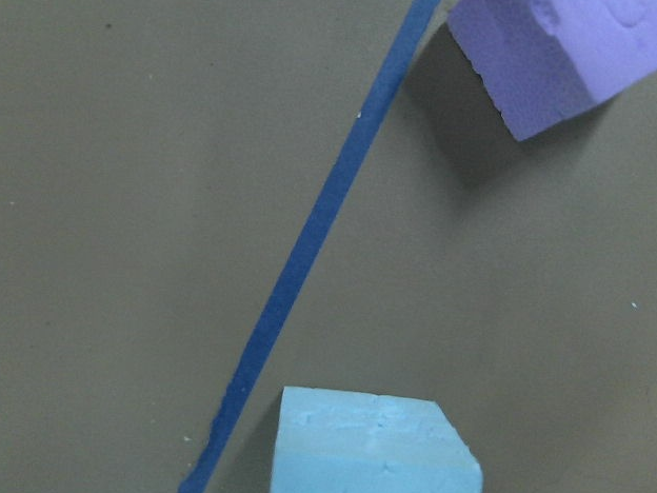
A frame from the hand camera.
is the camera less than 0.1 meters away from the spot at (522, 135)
Nope.
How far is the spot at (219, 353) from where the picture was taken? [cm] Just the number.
19.7
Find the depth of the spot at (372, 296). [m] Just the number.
0.198
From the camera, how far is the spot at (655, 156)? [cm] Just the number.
20.1
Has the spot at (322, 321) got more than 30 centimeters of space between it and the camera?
Nope.
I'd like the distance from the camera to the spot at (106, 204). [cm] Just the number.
19.4
